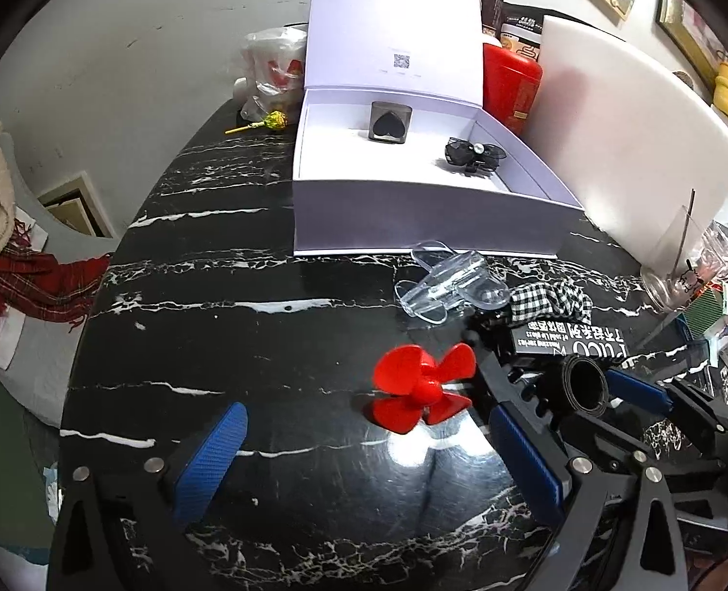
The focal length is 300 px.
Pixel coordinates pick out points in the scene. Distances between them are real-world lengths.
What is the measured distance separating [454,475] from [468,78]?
1.377 ft

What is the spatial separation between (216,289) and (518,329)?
18.8 cm

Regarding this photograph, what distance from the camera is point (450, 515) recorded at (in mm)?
111

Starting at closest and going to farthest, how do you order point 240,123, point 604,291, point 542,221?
point 542,221, point 604,291, point 240,123

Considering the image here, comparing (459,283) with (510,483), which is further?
(459,283)

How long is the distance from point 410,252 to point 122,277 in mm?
223

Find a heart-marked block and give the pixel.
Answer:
[389,122]

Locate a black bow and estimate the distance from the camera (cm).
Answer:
[474, 155], 26.9 cm

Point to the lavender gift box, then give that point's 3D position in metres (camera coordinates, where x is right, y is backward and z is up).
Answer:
(415,216), at (0.033, -0.185, 0.051)

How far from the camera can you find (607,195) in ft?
0.866

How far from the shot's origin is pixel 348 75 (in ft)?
0.920

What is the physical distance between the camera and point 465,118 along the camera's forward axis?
1.071ft

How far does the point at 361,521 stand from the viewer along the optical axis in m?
0.108

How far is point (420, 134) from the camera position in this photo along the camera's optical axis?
1.127 feet

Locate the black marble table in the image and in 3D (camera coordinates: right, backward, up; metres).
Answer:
[230, 337], at (-0.076, -0.158, -0.023)

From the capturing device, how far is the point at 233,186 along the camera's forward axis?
247 millimetres

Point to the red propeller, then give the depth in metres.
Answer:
(422,387), 0.125 metres

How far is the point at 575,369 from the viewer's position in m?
0.142

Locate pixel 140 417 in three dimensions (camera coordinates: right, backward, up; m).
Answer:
(-0.124, -0.120, -0.065)

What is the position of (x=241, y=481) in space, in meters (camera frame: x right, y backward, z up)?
(-0.059, -0.112, -0.087)

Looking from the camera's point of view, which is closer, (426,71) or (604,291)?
(604,291)

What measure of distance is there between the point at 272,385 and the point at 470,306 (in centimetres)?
13.1
